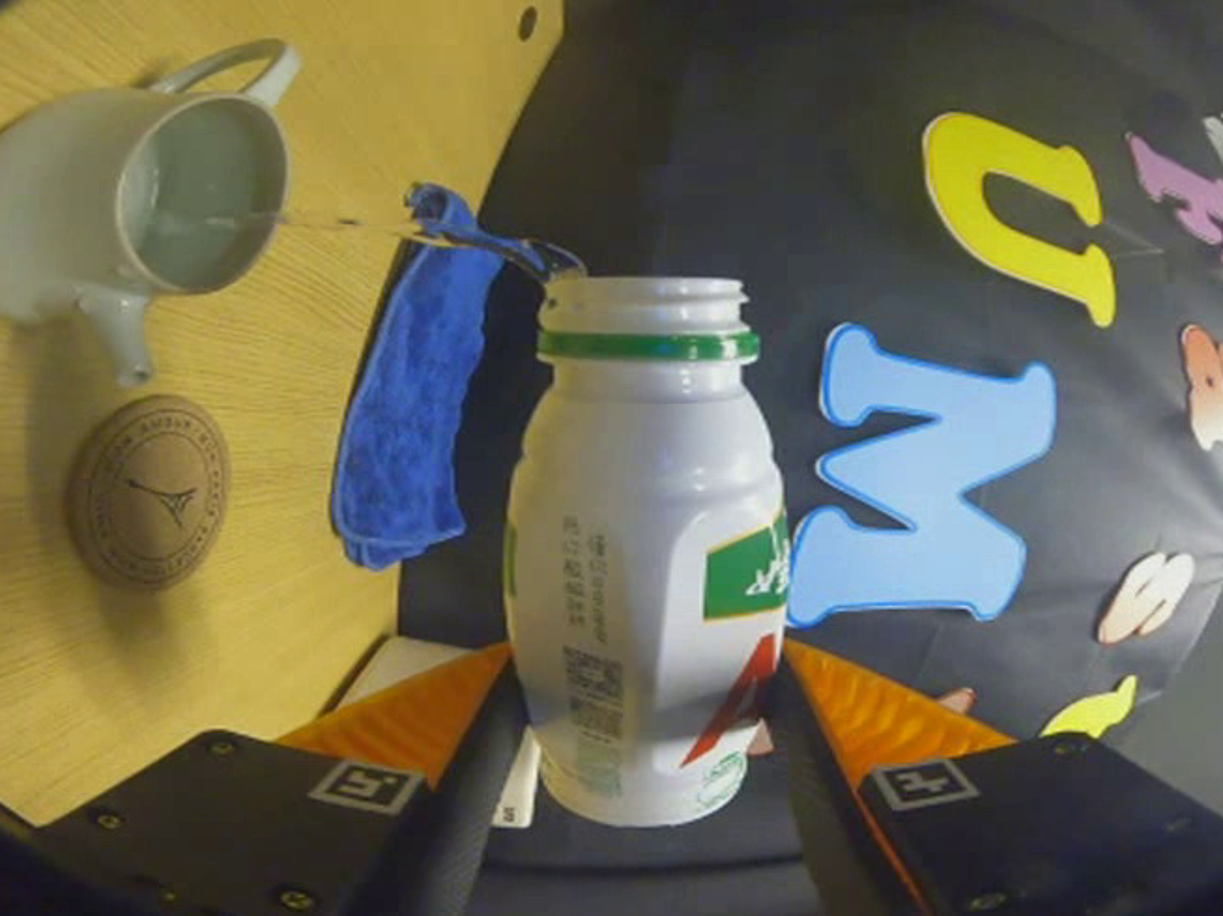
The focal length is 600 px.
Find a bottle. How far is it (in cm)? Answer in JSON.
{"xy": [649, 500], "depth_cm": 9.3}
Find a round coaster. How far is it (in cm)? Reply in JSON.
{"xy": [152, 472], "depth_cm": 14.7}
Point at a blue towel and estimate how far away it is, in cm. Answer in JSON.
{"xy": [391, 481], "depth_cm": 33.6}
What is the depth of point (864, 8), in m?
0.408
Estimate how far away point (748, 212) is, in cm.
50.0
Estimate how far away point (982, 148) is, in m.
0.462
